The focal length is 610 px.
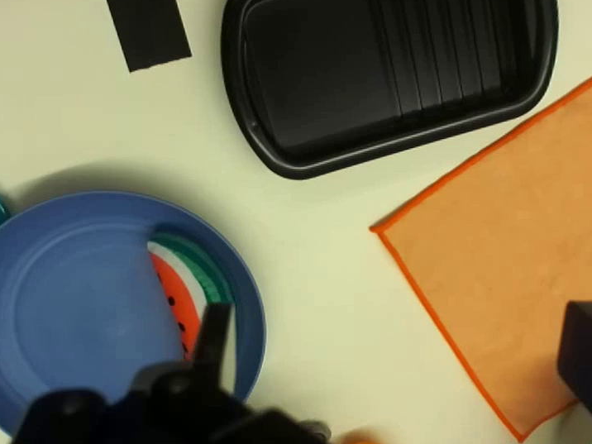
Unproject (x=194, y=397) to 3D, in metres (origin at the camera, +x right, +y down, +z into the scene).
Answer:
(-0.019, 0.032, 0.110)

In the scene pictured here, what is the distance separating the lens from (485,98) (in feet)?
1.655

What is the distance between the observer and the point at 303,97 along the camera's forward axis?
490 mm

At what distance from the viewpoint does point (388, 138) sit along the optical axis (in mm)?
485

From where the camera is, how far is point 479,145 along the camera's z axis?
52.2 centimetres

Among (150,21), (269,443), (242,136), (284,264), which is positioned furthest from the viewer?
(284,264)

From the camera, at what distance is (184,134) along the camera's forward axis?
1.599 ft

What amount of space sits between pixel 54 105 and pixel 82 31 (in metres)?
0.060

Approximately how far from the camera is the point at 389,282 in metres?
0.546

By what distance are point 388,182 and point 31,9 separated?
0.308 meters

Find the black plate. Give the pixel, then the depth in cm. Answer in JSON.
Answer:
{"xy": [324, 64], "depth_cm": 48.5}

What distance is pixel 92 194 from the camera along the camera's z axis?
1.500 feet

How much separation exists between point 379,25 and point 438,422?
0.374 m

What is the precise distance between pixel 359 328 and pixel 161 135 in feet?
0.806

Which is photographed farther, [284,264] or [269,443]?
[284,264]

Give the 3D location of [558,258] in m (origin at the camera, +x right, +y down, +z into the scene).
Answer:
(0.239, 0.034, 0.559)

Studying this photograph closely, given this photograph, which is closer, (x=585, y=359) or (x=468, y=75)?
(x=585, y=359)

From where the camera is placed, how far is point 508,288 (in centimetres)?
56.1
